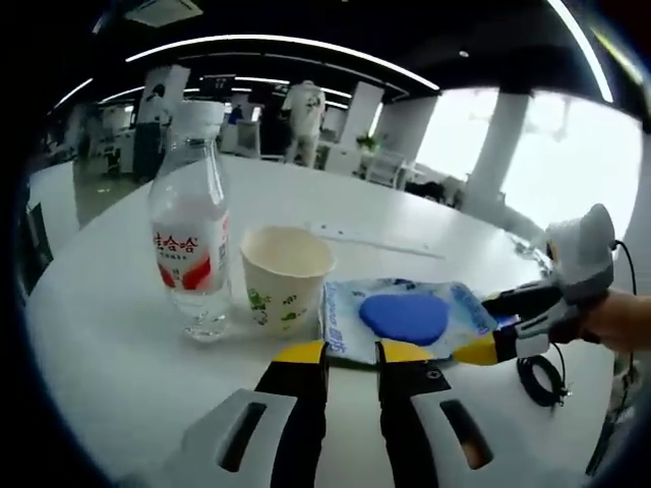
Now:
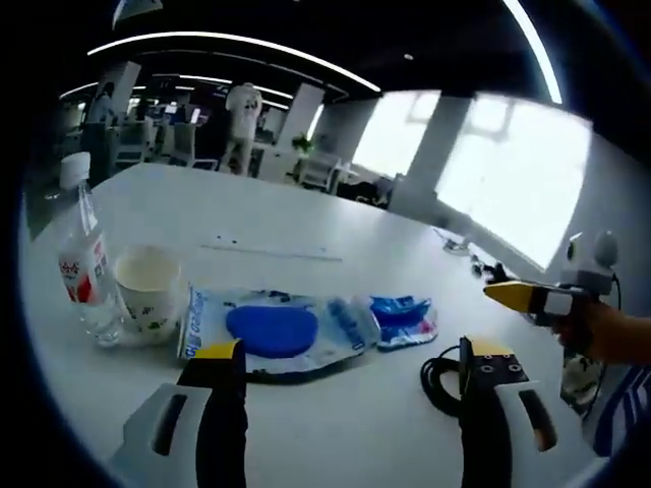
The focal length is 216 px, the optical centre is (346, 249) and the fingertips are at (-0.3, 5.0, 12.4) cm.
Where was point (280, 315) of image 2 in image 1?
[412, 302]
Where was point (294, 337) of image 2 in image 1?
[429, 323]
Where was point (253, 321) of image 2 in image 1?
[389, 310]
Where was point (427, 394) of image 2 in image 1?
[524, 385]
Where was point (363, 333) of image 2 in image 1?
[486, 318]
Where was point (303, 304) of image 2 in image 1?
[428, 290]
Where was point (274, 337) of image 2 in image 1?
[410, 324]
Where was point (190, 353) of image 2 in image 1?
[334, 348]
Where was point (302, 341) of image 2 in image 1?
[437, 327]
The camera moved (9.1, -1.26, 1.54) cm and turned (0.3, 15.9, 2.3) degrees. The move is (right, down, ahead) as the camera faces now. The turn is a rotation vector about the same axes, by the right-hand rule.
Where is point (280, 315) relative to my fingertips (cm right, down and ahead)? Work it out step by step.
Same point in image 1: (412, 302)
Lens distortion: too large to triangulate
Estimated depth ≈ 24.6 cm
Right of the camera ≈ -8.1 cm
Down from the camera ≈ 8.0 cm
Offset = (right, down, depth) − fingertips = (-8.1, 8.0, 24.6) − (-0.3, 5.0, 12.4) = (-7.8, 3.0, 12.2) cm
Between the fingers? no
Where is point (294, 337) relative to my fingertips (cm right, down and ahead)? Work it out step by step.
Same point in image 1: (429, 323)
Lens distortion: too large to triangulate
Estimated depth ≈ 22.3 cm
Right of the camera ≈ -5.8 cm
Down from the camera ≈ 9.8 cm
Offset = (right, down, depth) − fingertips = (-5.8, 9.8, 22.3) − (-0.3, 5.0, 12.4) = (-5.5, 4.8, 9.9) cm
Between the fingers? no
